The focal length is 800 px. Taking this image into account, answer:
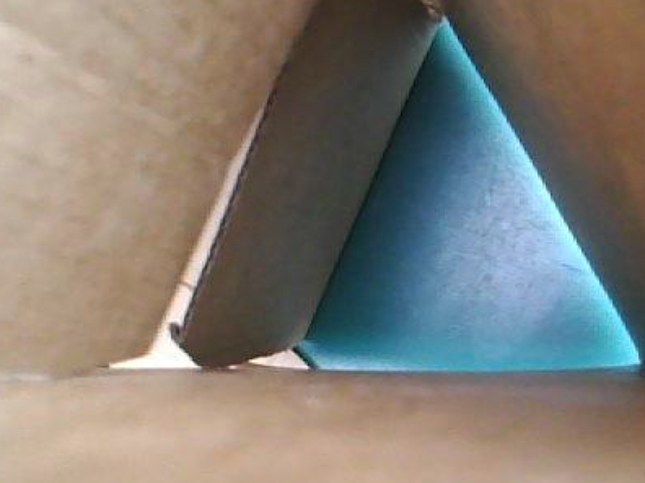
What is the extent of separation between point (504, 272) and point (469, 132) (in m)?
0.038

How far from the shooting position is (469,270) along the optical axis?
0.210m

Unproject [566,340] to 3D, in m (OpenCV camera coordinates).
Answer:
(0.061, 0.025, 0.201)

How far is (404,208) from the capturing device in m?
0.216

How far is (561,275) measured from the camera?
20.3cm

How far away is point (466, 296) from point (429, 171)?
0.114ft

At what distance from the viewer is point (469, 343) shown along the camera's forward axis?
20.9 centimetres

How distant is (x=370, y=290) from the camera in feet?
0.716

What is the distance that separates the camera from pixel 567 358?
7.91 inches

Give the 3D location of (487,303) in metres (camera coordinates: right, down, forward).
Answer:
(0.043, 0.016, 0.208)

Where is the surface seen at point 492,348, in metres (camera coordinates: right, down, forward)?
(0.044, 0.028, 0.207)

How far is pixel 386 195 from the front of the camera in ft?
0.717

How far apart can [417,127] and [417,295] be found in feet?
0.148

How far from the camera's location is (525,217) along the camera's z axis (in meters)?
0.206

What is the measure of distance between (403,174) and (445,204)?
1.4cm

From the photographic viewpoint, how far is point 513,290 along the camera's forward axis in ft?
0.676

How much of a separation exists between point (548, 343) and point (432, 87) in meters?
0.074
